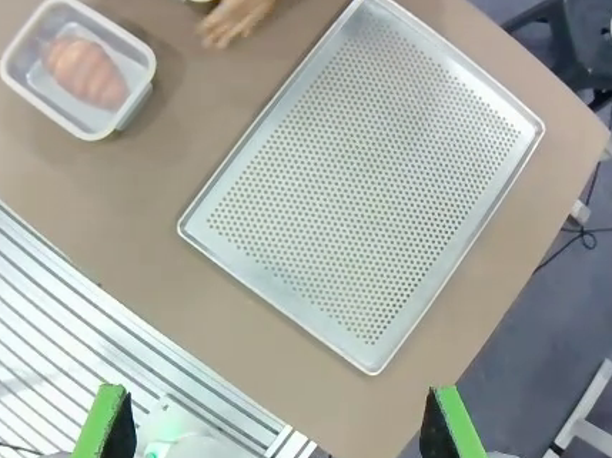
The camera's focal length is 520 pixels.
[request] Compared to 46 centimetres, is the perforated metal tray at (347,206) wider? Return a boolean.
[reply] false
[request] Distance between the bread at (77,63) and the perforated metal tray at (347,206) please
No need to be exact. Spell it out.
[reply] thirty-eight centimetres
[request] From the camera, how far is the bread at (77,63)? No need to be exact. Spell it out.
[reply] fifty-seven centimetres
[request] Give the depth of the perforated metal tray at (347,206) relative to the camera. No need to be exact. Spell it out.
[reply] sixty-two centimetres
